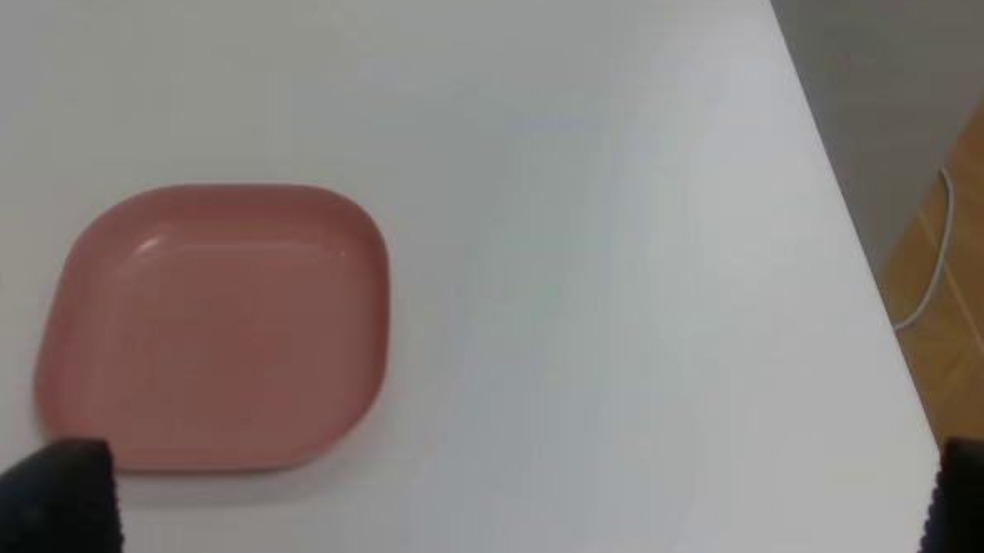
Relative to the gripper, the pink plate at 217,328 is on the left.
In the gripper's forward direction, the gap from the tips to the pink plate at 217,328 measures 28cm.
